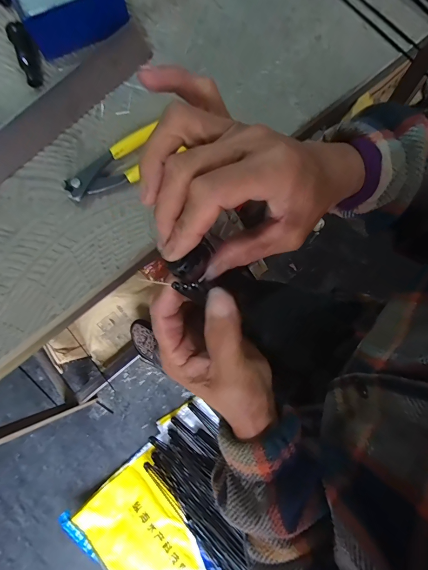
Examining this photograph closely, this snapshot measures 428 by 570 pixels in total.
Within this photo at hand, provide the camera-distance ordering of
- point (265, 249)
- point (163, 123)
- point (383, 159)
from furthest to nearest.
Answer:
point (383, 159), point (265, 249), point (163, 123)

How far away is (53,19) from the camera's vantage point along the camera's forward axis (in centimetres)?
34.5

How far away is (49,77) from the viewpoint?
0.375 m

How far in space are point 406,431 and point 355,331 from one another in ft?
0.737

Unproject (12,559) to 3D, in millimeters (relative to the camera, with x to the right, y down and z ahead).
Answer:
(-659, 908, 1022)

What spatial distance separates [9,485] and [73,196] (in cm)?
120.0

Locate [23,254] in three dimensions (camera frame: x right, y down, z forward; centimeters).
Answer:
(-19.3, -3.1, 32.5)

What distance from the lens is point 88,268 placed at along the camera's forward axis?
31.7 centimetres

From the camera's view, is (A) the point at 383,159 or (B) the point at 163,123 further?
(A) the point at 383,159

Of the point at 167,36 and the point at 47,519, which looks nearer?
the point at 167,36

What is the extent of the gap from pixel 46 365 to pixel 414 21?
3.695ft

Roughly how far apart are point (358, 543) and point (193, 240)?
206mm

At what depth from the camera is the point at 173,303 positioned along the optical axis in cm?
18.5

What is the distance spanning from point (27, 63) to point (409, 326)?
19.09 inches

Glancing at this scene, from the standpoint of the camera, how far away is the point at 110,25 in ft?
1.208

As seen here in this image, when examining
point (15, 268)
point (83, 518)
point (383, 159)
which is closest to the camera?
point (383, 159)

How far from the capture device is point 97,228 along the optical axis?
0.326m

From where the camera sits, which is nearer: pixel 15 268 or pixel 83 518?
pixel 15 268

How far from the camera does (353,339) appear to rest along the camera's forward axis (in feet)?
1.302

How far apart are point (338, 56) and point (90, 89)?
291 millimetres

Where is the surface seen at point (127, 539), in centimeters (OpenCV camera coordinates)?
(-27.8, 83.4, 99.1)

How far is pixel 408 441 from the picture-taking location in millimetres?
190

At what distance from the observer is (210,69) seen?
1.185 feet
